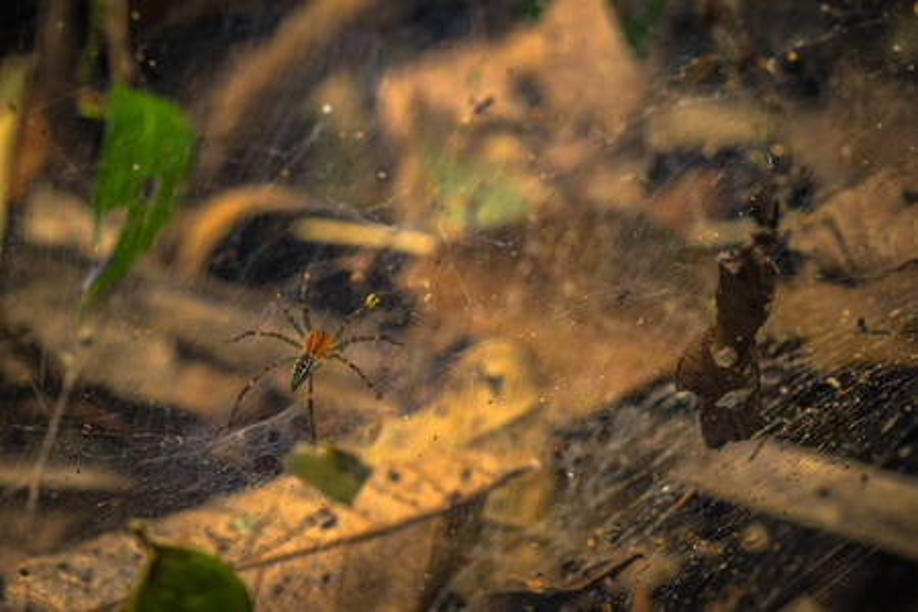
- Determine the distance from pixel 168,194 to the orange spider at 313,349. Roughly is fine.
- 3 cm.
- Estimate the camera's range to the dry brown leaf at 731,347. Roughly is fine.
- 12 cm.
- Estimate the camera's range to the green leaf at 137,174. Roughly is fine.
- 12 cm.
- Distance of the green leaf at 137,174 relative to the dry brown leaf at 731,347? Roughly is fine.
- 10 cm.
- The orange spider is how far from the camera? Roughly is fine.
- 13 cm.
